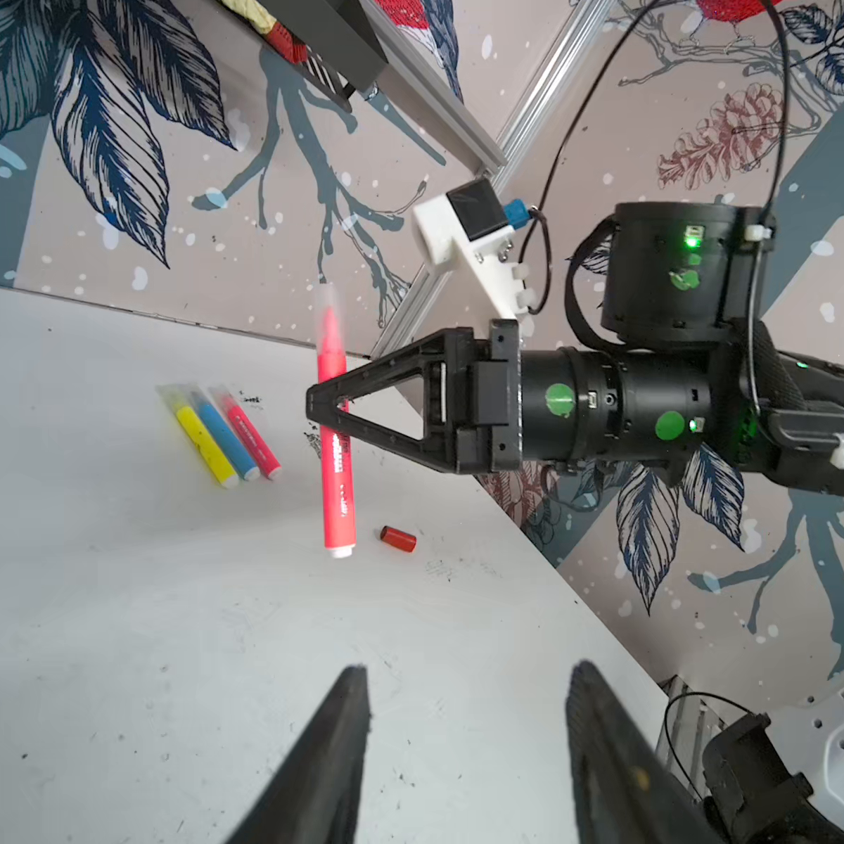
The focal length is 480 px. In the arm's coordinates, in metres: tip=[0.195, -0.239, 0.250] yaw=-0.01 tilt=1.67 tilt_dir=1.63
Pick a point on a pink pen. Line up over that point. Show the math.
Pink pen: at (335, 446)
Where the gripper would land: below the image
Gap right in the image ≈ -0.043 m
Gap up in the image ≈ 0.155 m
Image right, in the arm's axes = (cos(yaw), sin(yaw)) = (cos(-0.01), sin(-0.01)) = (1.000, -0.010)
Image up, in the arm's axes = (-sin(yaw), cos(yaw)) = (0.010, 1.000)
Move = gap right × image right + gap up × image up = -0.043 × (1.000, -0.010) + 0.155 × (0.010, 1.000) = (-0.041, 0.155) m
Goal = tip + move = (0.195, -0.239) + (-0.041, 0.155) = (0.154, -0.084) m
Length of the move = √((-0.041)² + 0.155²) = 0.160 m
Lined up already (within 0.02 m)? 0.160 ≥ 0.02, so no
